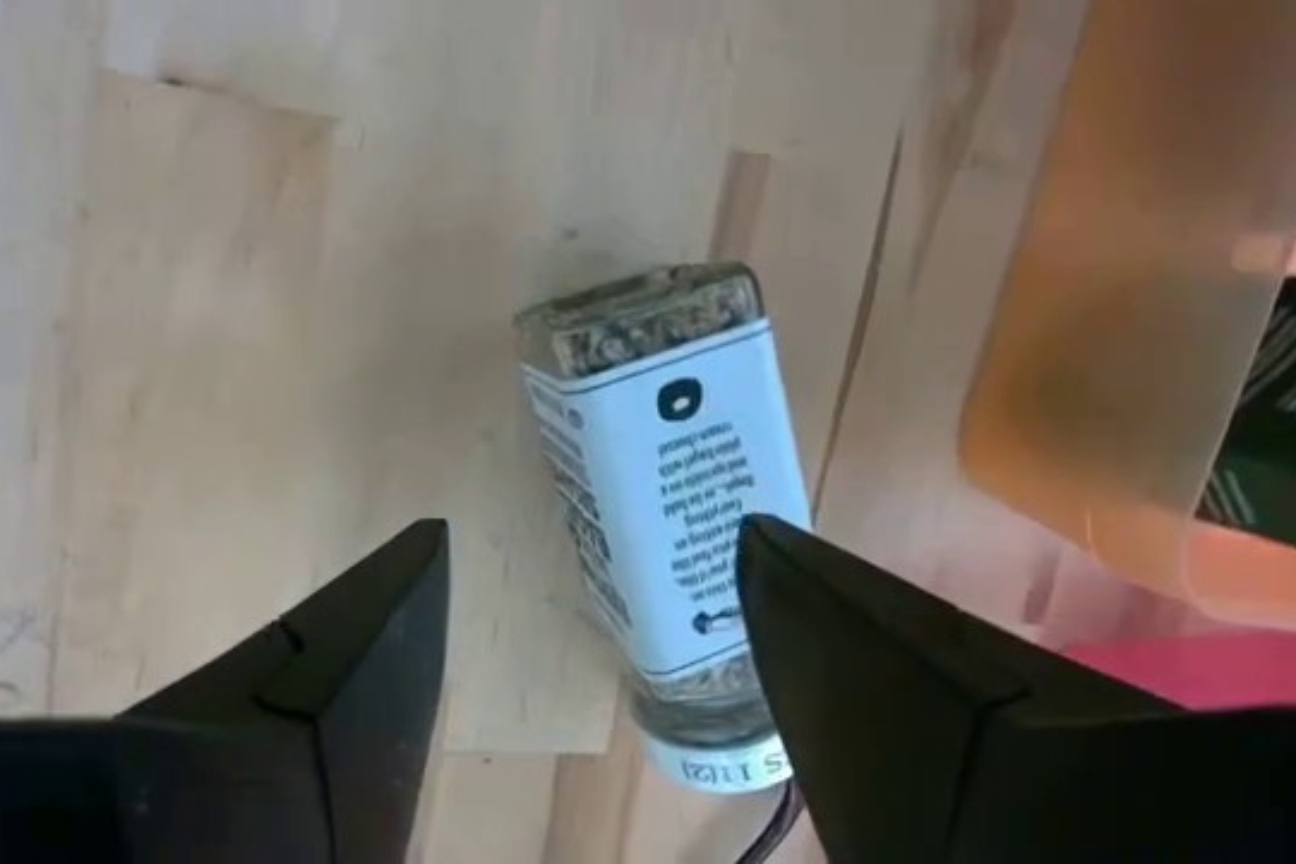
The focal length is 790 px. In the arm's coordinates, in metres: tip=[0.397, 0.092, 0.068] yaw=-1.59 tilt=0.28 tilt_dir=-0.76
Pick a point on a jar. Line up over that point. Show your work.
Jar: at (666, 541)
Where the gripper would land: (520, 453)
Gap right in the image ≈ 0.021 m
Gap up in the image ≈ -0.010 m
Image right, in the arm's axes = (cos(yaw), sin(yaw)) = (cos(-1.59), sin(-1.59)) = (-0.019, -1.000)
Image up, in the arm's axes = (-sin(yaw), cos(yaw)) = (1.000, -0.019)
Move = gap right · image right + gap up · image up = 0.021 · (-0.019, -1.000) + (-0.010) · (1.000, -0.019) = (-0.010, -0.021) m
Goal = tip + move = (0.397, 0.092) + (-0.010, -0.021) = (0.387, 0.071) m
Distance to move = √((-0.010)² + (-0.021)²) = 0.023 m
Lined up already (within 0.02 m)? 0.023 ≥ 0.02, so no
